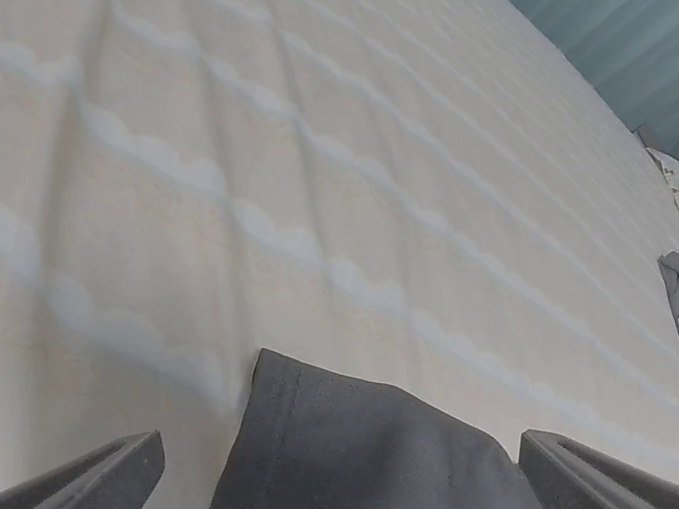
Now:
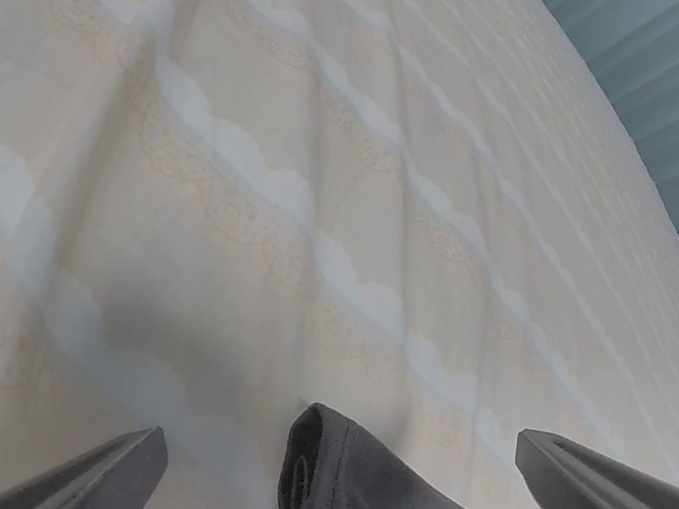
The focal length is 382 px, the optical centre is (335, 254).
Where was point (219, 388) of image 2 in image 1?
[181, 325]
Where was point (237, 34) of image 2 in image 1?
[138, 66]
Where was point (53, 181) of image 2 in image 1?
[30, 211]
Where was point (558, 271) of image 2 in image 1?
[477, 184]
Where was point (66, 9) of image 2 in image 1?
[2, 86]
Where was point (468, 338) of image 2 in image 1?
[387, 254]
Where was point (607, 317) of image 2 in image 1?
[544, 215]
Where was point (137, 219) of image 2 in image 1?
[95, 223]
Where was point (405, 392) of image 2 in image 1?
[335, 305]
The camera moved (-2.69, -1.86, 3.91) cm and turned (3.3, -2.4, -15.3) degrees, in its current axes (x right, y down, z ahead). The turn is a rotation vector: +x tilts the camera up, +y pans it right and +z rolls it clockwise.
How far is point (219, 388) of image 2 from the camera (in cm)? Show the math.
In image 1: (181, 325)
Lens distortion: too large to triangulate
Estimated depth ≈ 10.3 cm
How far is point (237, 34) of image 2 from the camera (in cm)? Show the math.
In image 1: (138, 66)
Lens distortion: too large to triangulate
Estimated depth ≈ 15.0 cm
